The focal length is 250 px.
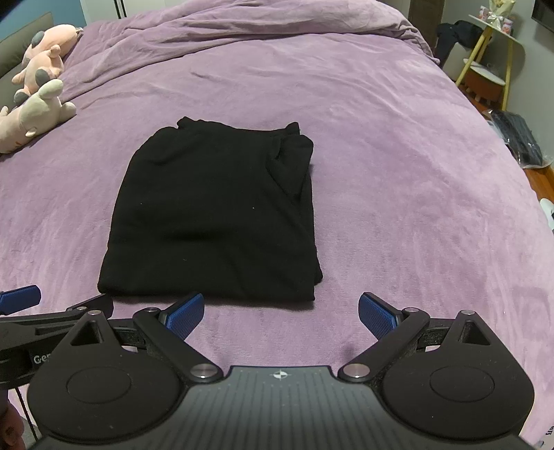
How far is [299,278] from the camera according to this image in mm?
218

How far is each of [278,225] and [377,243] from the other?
0.103 m

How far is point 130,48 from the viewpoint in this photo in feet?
2.064

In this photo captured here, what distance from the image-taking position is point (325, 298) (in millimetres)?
223

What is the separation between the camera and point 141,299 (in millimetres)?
230

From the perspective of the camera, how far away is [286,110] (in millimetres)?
406

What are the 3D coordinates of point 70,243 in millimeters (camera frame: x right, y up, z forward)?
(-301, -14, 282)

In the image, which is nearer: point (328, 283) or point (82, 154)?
point (328, 283)

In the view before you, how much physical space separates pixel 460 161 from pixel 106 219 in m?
0.530

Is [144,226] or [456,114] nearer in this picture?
[144,226]

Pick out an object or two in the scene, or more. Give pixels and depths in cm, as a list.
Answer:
- black garment (215, 215): 24.5 cm

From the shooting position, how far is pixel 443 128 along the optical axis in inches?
14.38

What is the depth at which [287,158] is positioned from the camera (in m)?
0.284

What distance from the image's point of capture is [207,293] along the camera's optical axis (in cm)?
22.3

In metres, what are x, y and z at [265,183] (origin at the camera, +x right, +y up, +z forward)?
(-0.015, 0.052, 0.261)

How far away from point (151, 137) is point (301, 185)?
26.1 centimetres

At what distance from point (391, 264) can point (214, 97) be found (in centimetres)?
44.7

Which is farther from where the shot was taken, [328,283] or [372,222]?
[372,222]
